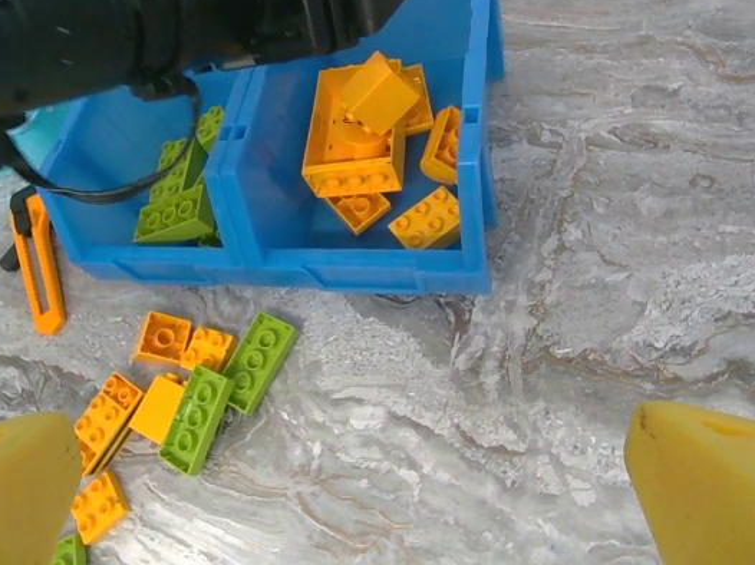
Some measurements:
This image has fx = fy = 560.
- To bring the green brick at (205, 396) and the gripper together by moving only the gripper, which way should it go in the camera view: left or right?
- Left
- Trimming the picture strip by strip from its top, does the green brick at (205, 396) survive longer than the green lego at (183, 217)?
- Yes
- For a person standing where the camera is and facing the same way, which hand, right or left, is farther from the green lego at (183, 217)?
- Right
